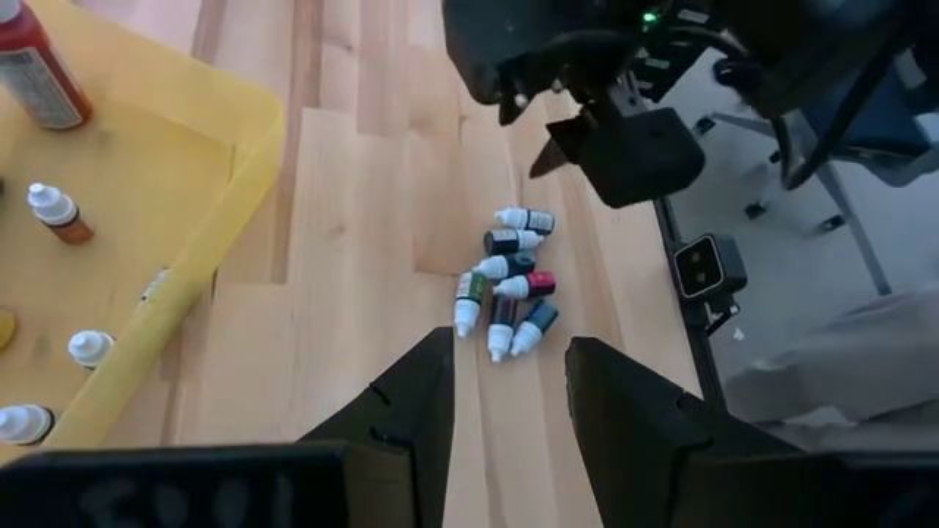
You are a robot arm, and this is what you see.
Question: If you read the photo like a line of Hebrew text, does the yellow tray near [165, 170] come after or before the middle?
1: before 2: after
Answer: 2: after

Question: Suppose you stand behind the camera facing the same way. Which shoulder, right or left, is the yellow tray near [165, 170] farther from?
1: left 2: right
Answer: 2: right

